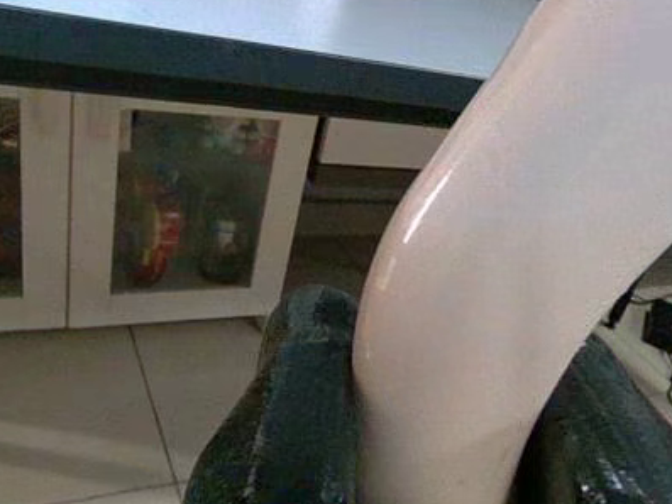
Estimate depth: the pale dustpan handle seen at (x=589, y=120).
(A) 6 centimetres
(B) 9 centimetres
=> (A)
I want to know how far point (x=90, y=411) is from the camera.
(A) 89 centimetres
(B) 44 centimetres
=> (A)
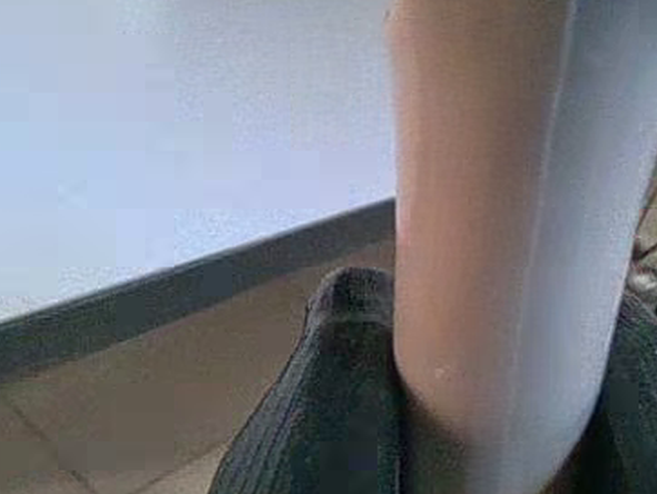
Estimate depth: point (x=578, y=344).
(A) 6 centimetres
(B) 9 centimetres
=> (A)
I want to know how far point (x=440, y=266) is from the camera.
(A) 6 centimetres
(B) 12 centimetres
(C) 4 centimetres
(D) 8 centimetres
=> (A)
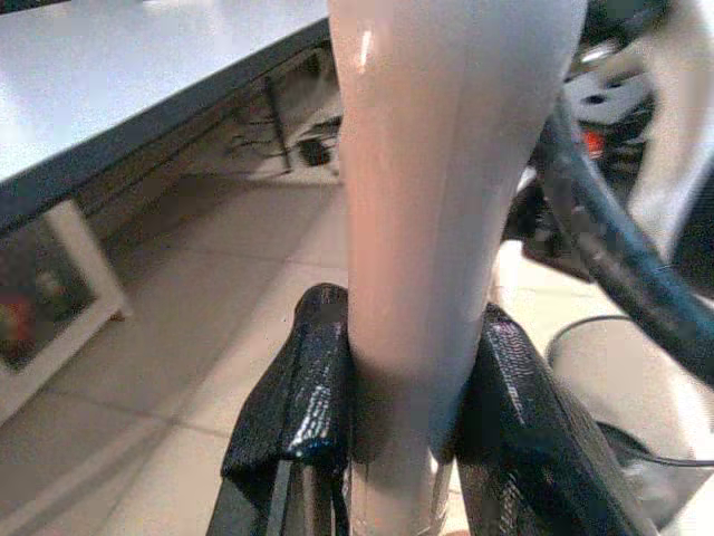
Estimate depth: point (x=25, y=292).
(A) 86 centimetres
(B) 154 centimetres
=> (A)
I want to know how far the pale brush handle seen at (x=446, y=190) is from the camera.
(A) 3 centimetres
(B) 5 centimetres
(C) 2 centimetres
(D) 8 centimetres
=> (B)
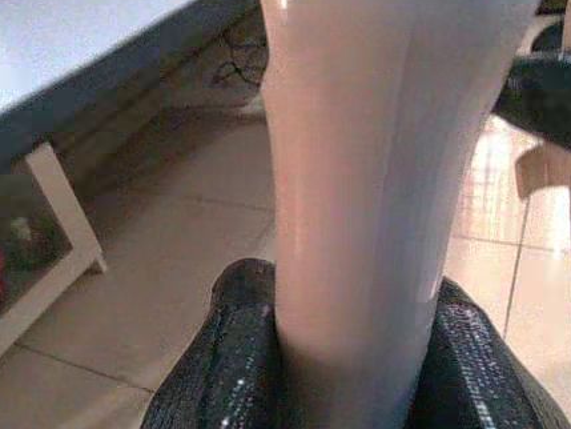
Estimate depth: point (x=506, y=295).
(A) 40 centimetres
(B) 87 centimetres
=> (B)
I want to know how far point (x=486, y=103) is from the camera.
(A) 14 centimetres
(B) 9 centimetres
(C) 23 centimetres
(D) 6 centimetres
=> (D)
